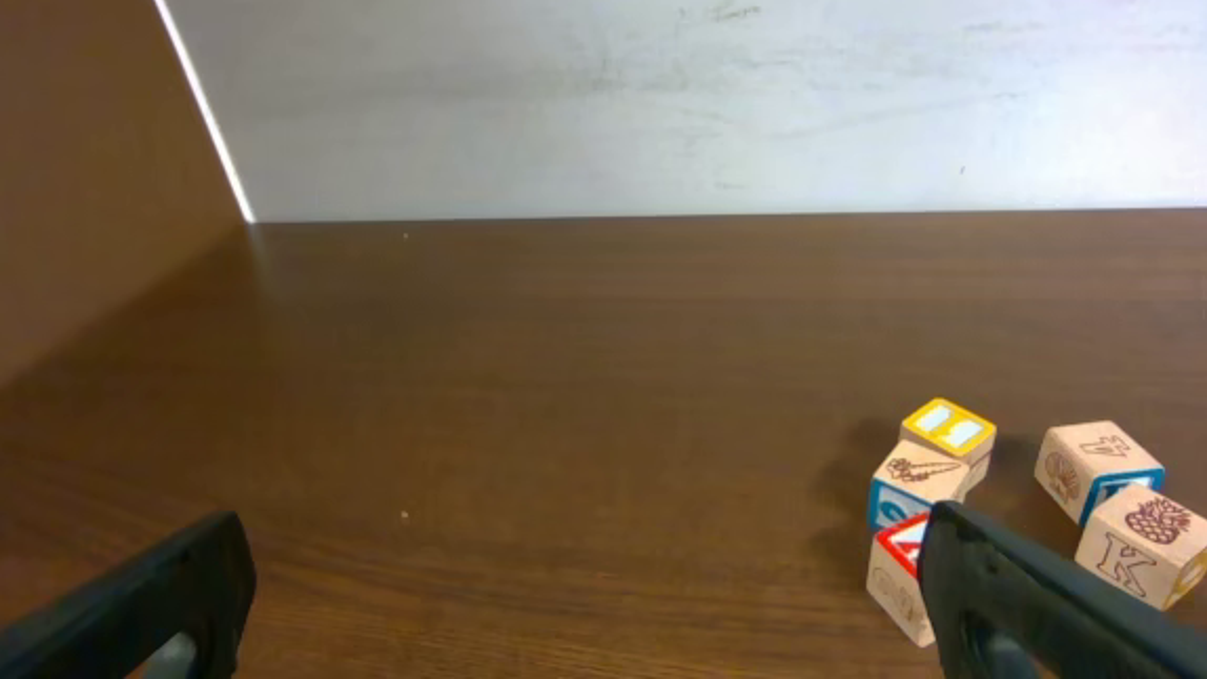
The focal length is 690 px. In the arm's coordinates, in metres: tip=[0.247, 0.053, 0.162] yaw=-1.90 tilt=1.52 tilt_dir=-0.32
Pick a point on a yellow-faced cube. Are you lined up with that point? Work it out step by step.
Yellow-faced cube: pixel (1147, 543)
Going straight down, the gripper lands: below the picture
Offset right in the picture ≈ 0.190 m
Offset up in the picture ≈ 0.108 m
Picture right, in the arm's axes = (cos(yaw), sin(yaw)) = (cos(-1.90), sin(-1.90)) = (-0.323, -0.946)
Picture up, in the arm's axes = (-sin(yaw), cos(yaw)) = (0.946, -0.323)
Move = offset right · picture right + offset up · picture up = 0.190 · (-0.323, -0.946) + 0.108 · (0.946, -0.323) = (0.041, -0.215) m
Goal = tip + move = (0.247, 0.053) + (0.041, -0.215) = (0.288, -0.162) m
Distance to move = √(0.041² + (-0.215)²) = 0.219 m
Lined up (within 0.02 m)? 0.219 ≥ 0.02, so no
